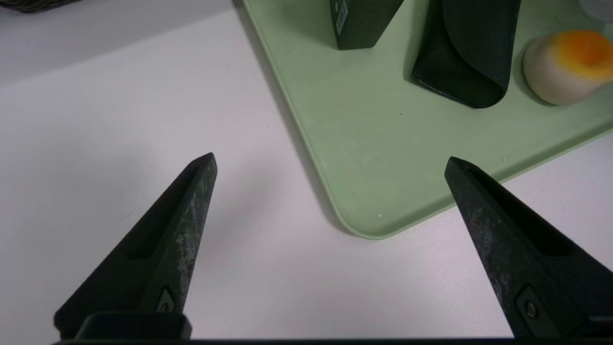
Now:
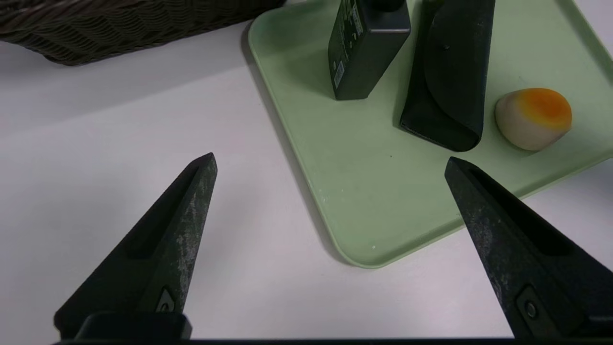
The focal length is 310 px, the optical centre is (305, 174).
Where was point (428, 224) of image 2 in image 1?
[440, 191]
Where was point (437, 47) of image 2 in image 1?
out of view
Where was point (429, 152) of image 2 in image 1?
[443, 110]
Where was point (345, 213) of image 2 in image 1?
[348, 179]
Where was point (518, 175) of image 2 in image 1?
[545, 133]
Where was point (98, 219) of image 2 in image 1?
[78, 190]
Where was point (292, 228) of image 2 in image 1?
[290, 197]
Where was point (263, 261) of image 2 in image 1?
[259, 232]
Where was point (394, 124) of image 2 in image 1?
[405, 77]
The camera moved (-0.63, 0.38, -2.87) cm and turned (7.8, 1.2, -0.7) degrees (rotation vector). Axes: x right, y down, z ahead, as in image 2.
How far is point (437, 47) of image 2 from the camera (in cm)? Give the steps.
In image 1: out of view, so can't triangulate
Depth by eye ≈ 29.4 cm
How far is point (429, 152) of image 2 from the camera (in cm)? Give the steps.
In image 1: (443, 110)
Lens distortion: small
With the camera's turn undone = (443, 110) rotated by (-7.8, -1.2, 0.7) degrees = (433, 155)
Shift in x = 433 - 429 = 4 px, too small to triangulate
Depth by eye ≈ 30.2 cm
